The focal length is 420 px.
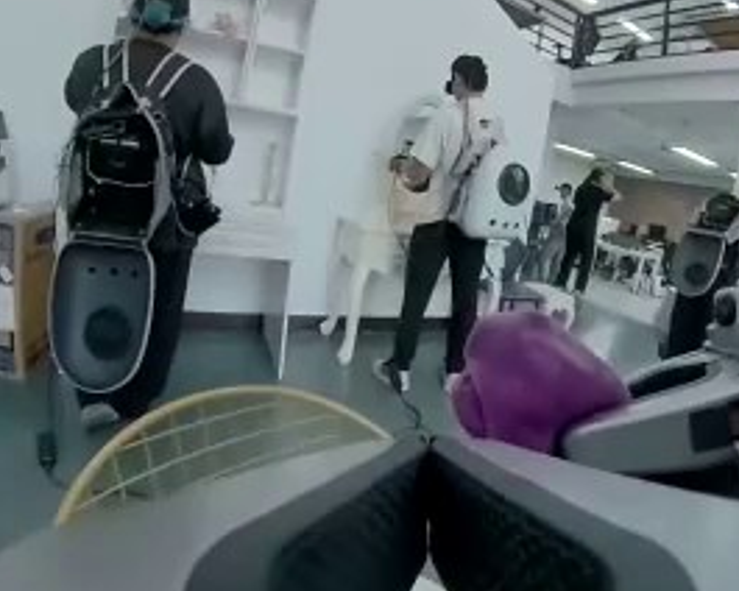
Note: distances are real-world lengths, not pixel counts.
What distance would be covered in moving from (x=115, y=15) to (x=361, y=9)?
1.306m

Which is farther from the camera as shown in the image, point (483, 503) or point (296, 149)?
point (296, 149)

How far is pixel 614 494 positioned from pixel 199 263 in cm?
244.2

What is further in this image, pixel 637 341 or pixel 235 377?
pixel 637 341

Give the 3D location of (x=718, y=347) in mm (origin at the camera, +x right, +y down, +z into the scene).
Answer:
(200, 37, 199)

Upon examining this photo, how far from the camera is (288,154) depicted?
7.175 ft

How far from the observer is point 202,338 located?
2.299 m

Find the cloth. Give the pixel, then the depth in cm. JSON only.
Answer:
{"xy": [531, 380], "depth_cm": 18.3}

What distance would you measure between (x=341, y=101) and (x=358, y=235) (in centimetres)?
77.2

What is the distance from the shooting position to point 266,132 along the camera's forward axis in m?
2.135

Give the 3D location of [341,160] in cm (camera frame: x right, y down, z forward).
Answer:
(-17.0, -76.7, 233.0)

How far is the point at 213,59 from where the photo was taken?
189.7 cm

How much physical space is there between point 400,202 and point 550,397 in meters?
2.330

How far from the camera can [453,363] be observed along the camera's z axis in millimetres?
2316

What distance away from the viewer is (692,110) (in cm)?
321.3

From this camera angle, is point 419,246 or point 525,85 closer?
point 419,246

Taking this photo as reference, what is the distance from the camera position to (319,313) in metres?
2.643

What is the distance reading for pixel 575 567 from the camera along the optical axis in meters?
0.063
